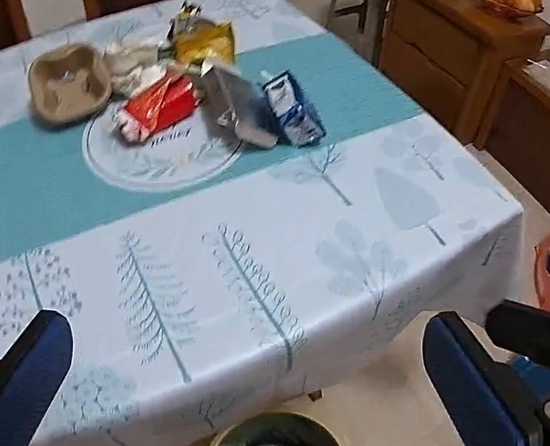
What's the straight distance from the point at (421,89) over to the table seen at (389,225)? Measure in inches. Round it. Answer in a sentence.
In the real scene, the point at (421,89) and the table seen at (389,225) are separated by 49 in, point to point.
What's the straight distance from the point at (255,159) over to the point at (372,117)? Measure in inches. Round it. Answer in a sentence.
In the real scene, the point at (255,159) and the point at (372,117) are separated by 6 in, point to point.
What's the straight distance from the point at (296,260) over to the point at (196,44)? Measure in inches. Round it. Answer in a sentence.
In the real scene, the point at (296,260) and the point at (196,44) are separated by 13 in, point to point.
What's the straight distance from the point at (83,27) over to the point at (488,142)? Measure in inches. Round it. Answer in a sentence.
In the real scene, the point at (83,27) and the point at (488,142) are separated by 53 in, point to point.
